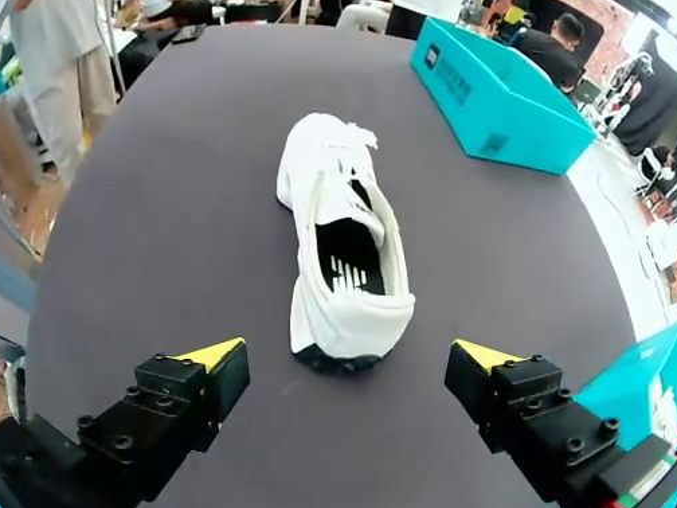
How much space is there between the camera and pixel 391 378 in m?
0.242

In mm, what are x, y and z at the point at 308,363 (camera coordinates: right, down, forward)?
(-27, 98, 238)

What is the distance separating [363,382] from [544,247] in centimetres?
34.3

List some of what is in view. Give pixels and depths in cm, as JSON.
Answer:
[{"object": "shoe", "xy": [343, 241], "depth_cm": 25.3}]

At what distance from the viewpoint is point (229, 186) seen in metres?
0.315

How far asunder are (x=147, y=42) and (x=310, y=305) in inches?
72.53

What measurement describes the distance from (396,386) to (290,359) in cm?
10.0

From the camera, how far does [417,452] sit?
0.684 feet

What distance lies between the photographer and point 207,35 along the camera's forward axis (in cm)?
54.0

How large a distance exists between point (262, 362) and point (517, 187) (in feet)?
1.536

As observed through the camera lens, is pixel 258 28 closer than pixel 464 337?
No

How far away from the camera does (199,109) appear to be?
0.377 metres

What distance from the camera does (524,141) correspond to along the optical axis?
1.265ft

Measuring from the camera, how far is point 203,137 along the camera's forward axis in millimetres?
348

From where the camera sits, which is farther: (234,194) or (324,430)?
(234,194)

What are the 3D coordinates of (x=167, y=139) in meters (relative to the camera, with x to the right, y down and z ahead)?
(-0.256, -0.166, 0.338)

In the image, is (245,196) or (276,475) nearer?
(276,475)

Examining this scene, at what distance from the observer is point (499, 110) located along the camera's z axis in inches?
13.17
